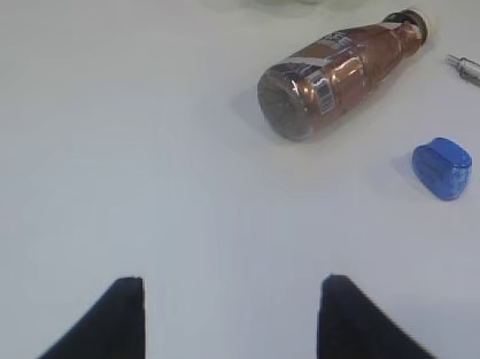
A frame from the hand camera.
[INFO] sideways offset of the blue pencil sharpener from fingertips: Right by 14 cm.
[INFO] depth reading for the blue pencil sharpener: 38 cm.
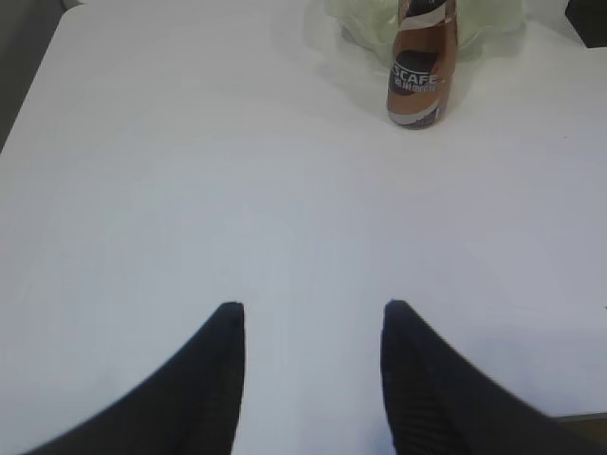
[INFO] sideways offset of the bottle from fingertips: Right by 10 cm.
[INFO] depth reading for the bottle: 39 cm.
